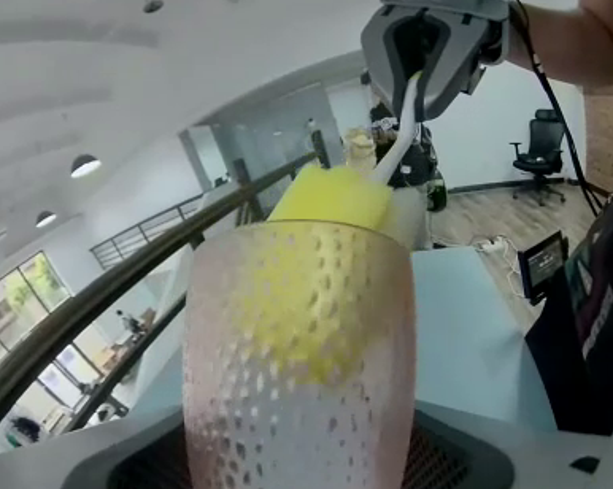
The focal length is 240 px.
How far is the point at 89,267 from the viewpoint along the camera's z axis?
16.873 ft

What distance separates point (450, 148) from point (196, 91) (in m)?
3.880

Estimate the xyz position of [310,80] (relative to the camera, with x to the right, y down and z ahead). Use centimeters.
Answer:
(9.7, -292.1, 393.8)

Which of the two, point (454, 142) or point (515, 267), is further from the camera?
point (454, 142)

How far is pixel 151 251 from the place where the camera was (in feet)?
2.239

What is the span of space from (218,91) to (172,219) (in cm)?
269.4

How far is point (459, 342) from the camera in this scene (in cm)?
37.4

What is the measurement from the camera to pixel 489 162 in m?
3.094

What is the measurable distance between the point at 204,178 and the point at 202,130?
132.0cm

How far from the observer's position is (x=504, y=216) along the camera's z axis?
2.375 m

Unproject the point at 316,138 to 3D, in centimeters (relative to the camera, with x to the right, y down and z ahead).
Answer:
(14.7, -144.9, 322.2)

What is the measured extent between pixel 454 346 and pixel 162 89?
4.872 metres

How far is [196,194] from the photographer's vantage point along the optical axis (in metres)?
4.329

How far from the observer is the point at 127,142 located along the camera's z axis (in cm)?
389.7

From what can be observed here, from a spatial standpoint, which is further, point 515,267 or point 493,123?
point 493,123

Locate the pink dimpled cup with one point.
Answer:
(296, 353)

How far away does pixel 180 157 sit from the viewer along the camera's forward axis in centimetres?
399.5

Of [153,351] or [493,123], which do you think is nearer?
[153,351]
